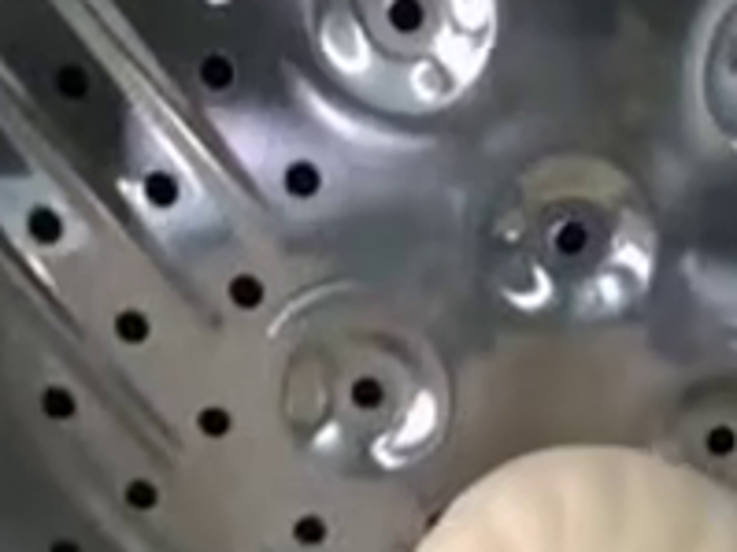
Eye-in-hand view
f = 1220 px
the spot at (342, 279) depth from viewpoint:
0.240 m
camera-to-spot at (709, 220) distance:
0.228 m
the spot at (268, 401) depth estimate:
0.248 m
